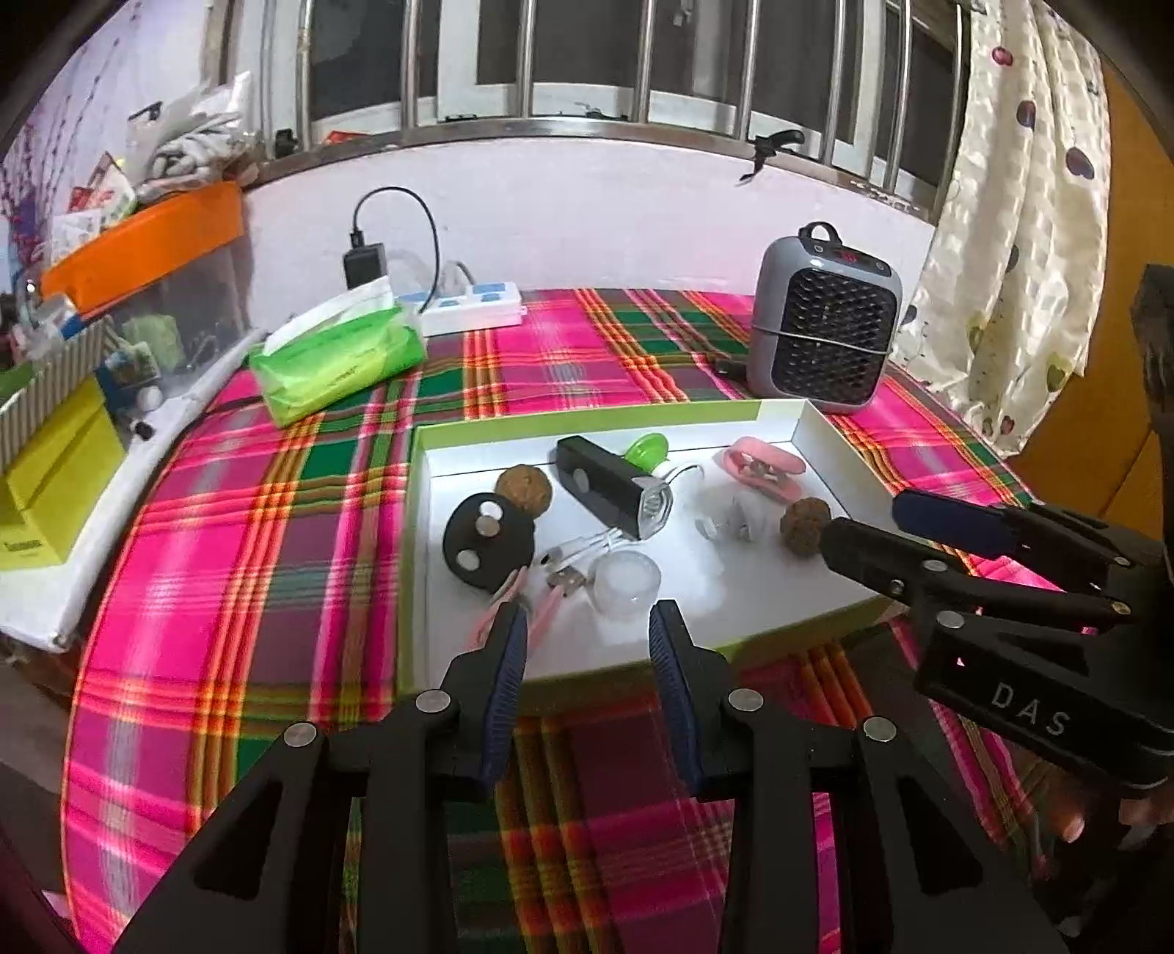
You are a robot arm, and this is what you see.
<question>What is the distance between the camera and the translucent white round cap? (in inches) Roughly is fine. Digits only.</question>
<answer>7</answer>
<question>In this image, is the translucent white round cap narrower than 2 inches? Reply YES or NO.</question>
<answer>YES</answer>
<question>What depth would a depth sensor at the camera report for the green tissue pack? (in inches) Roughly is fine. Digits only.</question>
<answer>11</answer>
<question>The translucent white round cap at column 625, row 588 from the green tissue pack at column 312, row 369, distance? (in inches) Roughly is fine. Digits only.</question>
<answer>11</answer>
